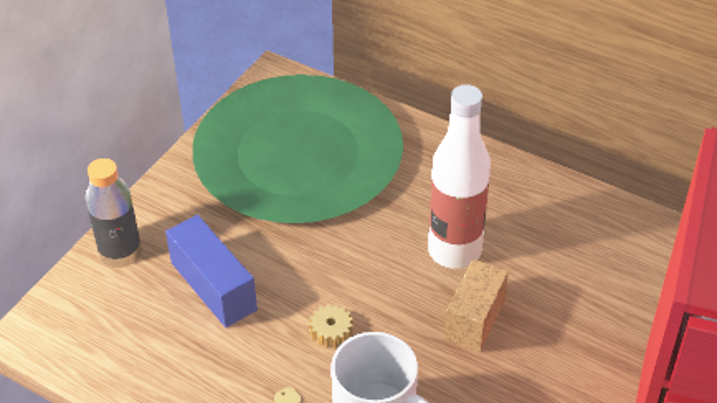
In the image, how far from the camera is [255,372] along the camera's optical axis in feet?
4.25

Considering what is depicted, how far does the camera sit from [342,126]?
60.63 inches

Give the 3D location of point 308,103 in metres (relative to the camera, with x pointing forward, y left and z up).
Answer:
(1.564, 0.063, 0.123)

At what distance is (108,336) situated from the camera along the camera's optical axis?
1329 mm

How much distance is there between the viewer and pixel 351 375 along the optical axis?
1.26 metres

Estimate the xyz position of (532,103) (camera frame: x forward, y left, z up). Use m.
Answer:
(1.712, -0.236, 0.134)

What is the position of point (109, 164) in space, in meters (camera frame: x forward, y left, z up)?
(1.316, 0.262, 0.039)

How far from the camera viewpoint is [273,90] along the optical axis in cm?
157.3

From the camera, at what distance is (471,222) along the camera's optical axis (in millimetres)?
1338

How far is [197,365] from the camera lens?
1.30 meters

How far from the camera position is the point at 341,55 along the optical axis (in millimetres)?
1853

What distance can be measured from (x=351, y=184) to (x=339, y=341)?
22.6cm

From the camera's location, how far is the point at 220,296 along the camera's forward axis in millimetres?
1296
